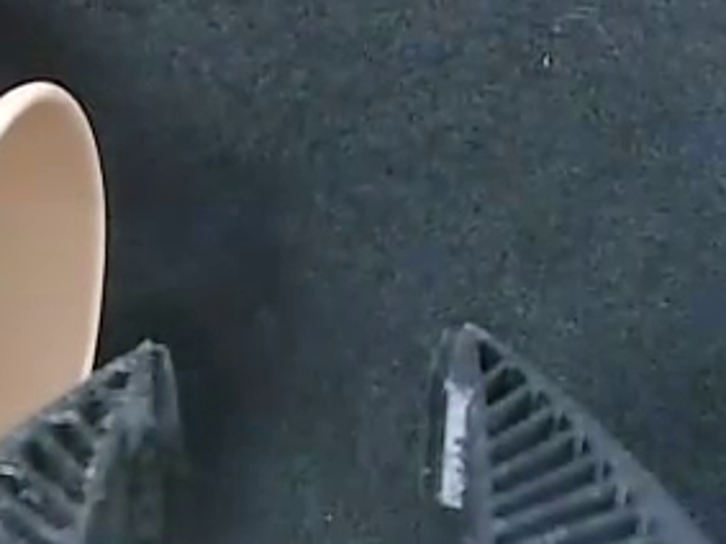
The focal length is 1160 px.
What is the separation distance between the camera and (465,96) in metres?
0.236

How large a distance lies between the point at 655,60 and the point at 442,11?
0.145ft

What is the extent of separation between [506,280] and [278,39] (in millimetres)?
70

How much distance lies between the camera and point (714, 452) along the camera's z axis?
209 millimetres

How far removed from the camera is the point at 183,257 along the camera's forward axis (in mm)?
219

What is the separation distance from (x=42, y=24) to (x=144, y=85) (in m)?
0.027

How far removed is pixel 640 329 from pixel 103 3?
127mm

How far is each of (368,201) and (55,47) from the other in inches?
2.91

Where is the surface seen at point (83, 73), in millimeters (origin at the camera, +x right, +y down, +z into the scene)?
(-58, -41, 235)

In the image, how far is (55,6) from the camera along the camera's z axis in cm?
24.1

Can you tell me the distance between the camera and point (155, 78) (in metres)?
0.235

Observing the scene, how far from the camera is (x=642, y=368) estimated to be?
0.703 feet

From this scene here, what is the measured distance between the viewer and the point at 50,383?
0.196m

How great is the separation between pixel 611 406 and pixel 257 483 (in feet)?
0.210

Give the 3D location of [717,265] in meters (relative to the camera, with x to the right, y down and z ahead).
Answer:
(0.065, -0.001, 0.222)

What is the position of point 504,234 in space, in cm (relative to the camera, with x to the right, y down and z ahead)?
(2.7, -0.7, 22.3)

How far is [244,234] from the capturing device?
221 mm

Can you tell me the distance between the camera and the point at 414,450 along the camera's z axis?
20.8 centimetres
